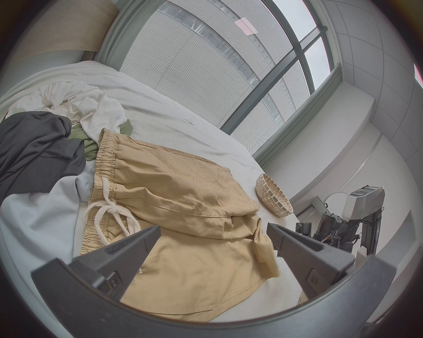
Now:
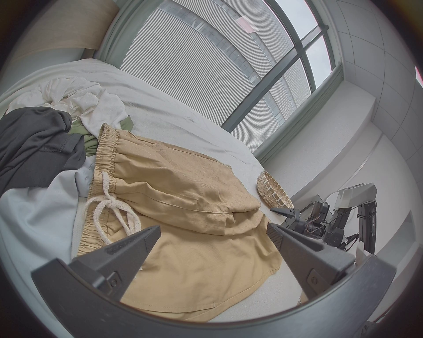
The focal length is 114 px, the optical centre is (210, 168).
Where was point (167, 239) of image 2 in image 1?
[167, 243]
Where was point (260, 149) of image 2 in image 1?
[260, 151]
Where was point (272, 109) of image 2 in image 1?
[271, 111]
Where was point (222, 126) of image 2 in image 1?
[221, 128]
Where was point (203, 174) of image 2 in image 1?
[202, 178]
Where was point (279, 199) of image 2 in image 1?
[277, 201]
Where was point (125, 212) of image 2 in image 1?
[125, 217]
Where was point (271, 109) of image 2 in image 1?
[271, 110]
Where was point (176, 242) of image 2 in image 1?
[175, 245]
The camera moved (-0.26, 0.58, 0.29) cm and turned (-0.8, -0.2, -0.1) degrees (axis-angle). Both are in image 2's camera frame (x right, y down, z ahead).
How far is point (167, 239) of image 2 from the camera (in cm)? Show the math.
Match in image 1: (167, 243)
Lens distortion: too large to triangulate
Depth by eye ≈ 15.2 cm
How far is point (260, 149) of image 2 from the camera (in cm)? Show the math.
Match in image 1: (260, 151)
Lens distortion: small
With the camera's turn undone = (260, 151) rotated by (0.8, 0.2, 0.1) degrees = (261, 149)
Disparity in x = 261 - 260 = 1 px, too small to triangulate
Depth by eye ≈ 172.2 cm
